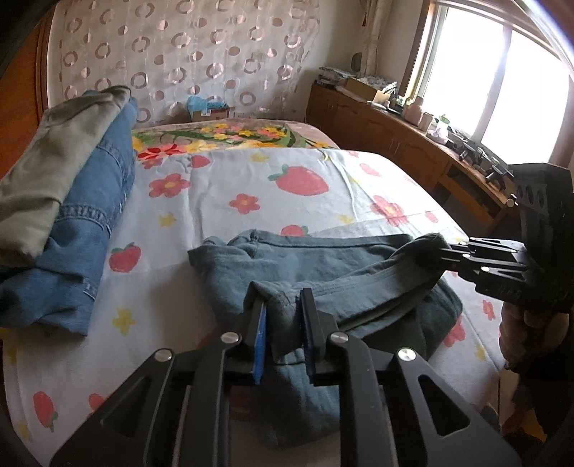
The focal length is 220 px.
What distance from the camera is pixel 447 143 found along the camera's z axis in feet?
3.60

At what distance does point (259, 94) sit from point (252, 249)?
6.456 ft

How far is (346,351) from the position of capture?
6.8cm

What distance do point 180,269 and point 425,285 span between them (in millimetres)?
213

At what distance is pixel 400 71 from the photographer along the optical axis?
4.301ft

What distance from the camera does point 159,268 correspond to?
0.17 metres

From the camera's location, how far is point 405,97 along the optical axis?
1.39 metres

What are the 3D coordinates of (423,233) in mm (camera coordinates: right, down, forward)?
(201, -8, 276)

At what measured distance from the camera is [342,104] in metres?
1.58

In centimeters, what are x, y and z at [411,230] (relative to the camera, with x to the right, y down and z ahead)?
(17.7, -1.1, 27.3)

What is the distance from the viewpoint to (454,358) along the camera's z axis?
0.15m

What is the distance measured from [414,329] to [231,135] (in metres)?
1.15

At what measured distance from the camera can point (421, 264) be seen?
6.82 inches

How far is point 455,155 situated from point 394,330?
4.698 ft

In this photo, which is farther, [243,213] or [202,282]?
[243,213]

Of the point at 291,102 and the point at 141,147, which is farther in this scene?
the point at 291,102

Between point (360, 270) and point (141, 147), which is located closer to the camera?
point (360, 270)

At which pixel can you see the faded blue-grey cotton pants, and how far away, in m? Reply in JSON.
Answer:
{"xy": [323, 262], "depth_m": 0.198}
